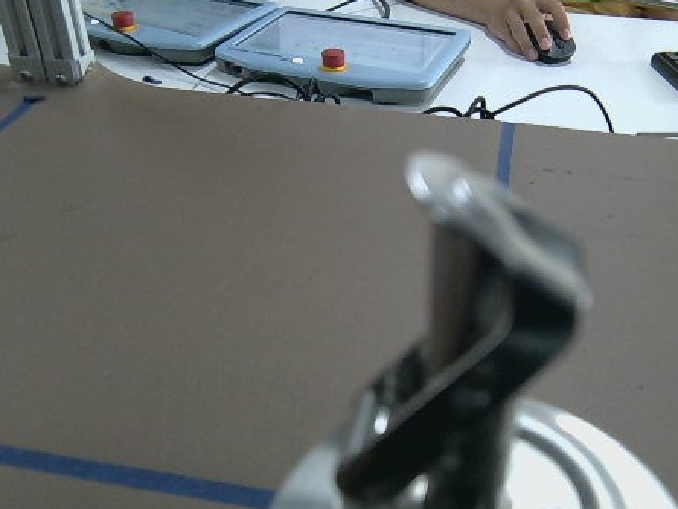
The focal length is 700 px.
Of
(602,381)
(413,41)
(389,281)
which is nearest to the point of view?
(602,381)

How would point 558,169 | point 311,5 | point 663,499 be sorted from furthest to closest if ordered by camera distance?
point 311,5 > point 558,169 > point 663,499

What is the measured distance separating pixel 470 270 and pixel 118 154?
0.46 metres

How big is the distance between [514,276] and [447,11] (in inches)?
43.63

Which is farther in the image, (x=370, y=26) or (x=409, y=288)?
(x=370, y=26)

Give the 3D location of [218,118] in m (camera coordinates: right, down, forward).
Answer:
(-0.099, -0.113, 0.601)

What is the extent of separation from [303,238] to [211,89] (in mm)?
511

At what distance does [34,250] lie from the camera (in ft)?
1.46

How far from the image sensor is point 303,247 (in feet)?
1.47

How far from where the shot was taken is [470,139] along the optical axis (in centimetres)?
57.1

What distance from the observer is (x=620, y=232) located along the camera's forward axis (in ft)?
1.51

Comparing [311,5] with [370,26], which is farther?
[311,5]

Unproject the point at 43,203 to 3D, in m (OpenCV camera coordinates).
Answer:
(-0.199, -0.034, 0.492)

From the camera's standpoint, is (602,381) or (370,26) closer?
(602,381)

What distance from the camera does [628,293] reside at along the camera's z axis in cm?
40.6

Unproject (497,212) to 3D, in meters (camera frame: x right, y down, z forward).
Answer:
(0.032, -0.009, 0.142)

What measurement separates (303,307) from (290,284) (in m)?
0.02

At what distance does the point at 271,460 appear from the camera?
0.31 m

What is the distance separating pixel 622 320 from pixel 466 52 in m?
0.71

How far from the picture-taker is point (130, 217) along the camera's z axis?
1.565 feet

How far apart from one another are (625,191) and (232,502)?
0.36 m

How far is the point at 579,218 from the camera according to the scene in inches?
18.66

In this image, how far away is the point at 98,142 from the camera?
56.6cm
